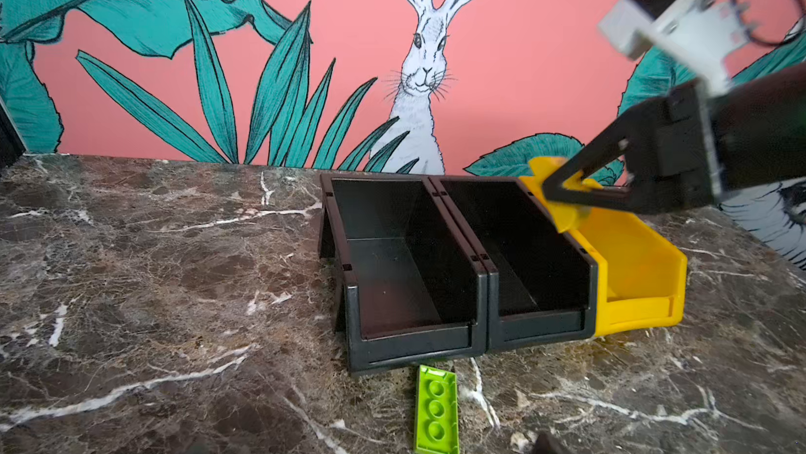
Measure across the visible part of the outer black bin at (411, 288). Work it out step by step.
True span ~ 17.9 cm
Opposite edges: (390, 175), (418, 360)
Span in the image = sqrt((418 - 390)**2 + (360 - 175)**2) = 187 px
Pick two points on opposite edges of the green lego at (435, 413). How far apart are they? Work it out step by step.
True span ~ 3.3 cm
Opposite edges: (416, 413), (457, 414)
Span in the image = sqrt((457 - 416)**2 + (414 - 413)**2) = 41 px
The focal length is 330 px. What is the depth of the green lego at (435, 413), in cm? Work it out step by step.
Depth = focal length * true span / span in the image = 330 * 3.3 / 41 = 26.6 cm
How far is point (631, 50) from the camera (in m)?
0.223
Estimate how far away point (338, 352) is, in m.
0.293
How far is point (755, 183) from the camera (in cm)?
18.8
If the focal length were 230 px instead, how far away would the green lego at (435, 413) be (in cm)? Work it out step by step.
Depth = focal length * true span / span in the image = 230 * 3.3 / 41 = 18.5 cm
